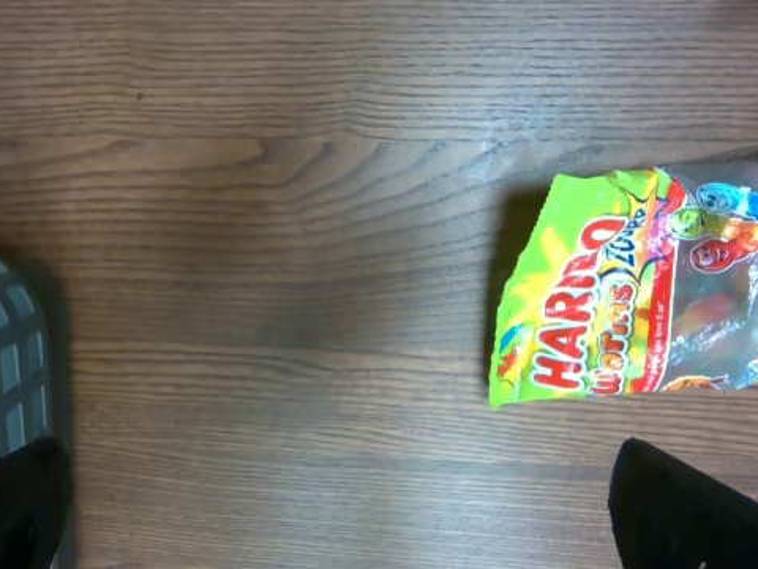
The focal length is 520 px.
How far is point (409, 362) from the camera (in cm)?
31.0
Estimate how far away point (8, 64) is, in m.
0.292
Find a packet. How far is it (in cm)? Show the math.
Location: (649, 291)
Edge pixels: (656, 169), (671, 389)
Apparent span = √((671 - 656)² + (389 - 169)²) = 221 px
Actual span ≈ 11.5 cm
Depth = focal length × actual span / apparent span = 520 × 11.5 / 221 = 27.1 cm
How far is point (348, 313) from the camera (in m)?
0.306
